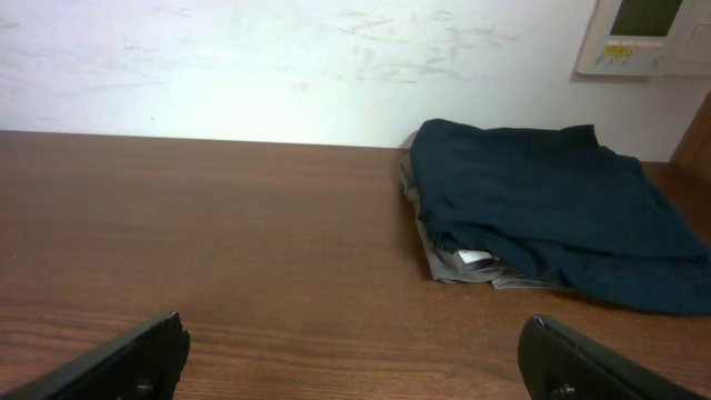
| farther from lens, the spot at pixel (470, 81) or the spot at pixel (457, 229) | spot at pixel (470, 81) |
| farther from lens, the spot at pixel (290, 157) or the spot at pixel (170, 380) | spot at pixel (290, 157) |
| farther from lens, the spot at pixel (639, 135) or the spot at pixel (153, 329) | spot at pixel (639, 135) |
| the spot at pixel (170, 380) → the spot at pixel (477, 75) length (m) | 0.575 |
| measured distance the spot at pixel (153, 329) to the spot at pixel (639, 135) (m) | 0.744 |
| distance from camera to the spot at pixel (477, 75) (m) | 0.555 |
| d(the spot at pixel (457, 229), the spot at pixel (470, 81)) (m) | 0.332 |
